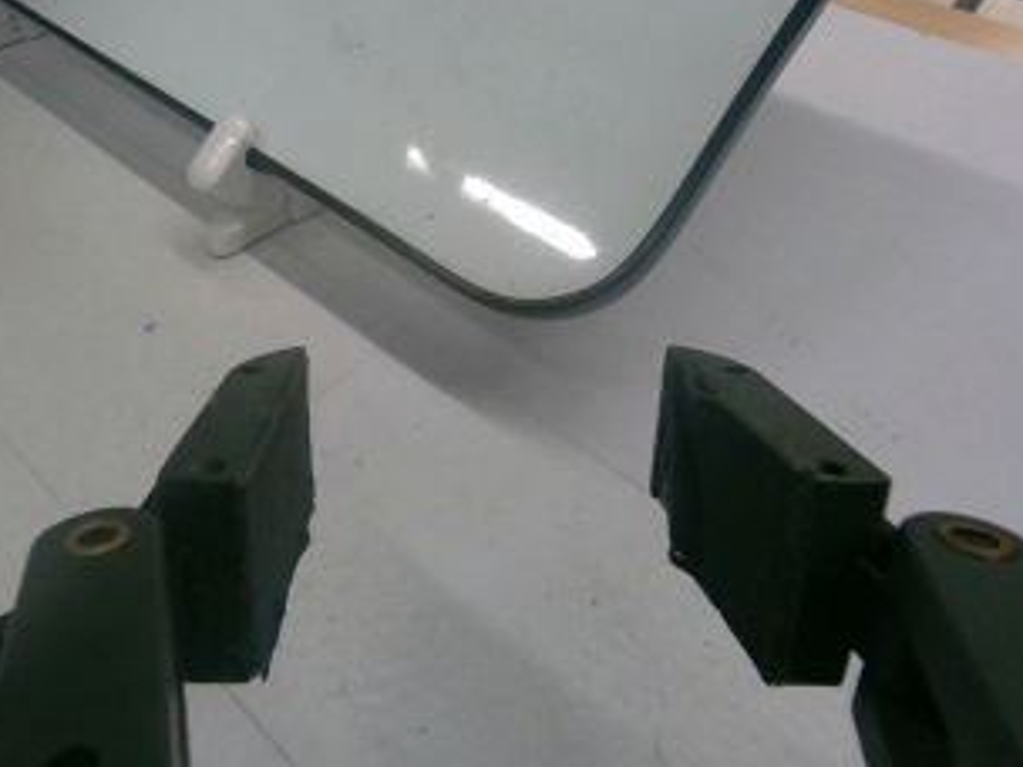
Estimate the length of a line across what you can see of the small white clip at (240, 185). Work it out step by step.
True size ≈ 3.4 cm
Endpoints: (213, 133), (266, 235)
Size in pixels = √((266 − 213)² + (235 − 133)²) = 115 px
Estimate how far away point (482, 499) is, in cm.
16.7
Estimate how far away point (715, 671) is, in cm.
14.3
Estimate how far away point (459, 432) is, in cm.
17.9
